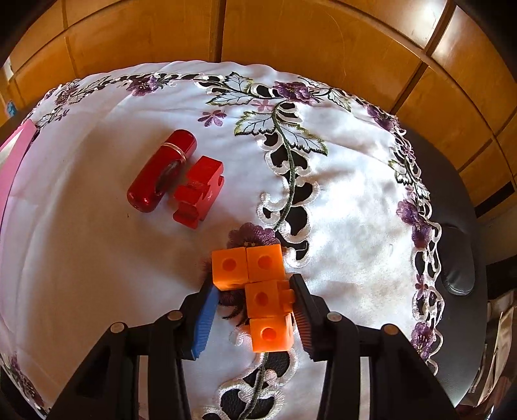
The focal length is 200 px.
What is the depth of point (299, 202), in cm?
15.3
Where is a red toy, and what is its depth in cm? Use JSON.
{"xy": [196, 197], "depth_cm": 11.4}
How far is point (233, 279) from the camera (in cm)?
10.6
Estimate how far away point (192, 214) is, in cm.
12.2
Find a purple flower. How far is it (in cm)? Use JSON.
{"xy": [293, 91], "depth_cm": 21.9}
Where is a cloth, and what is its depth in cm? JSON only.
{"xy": [320, 168], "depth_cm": 17.2}
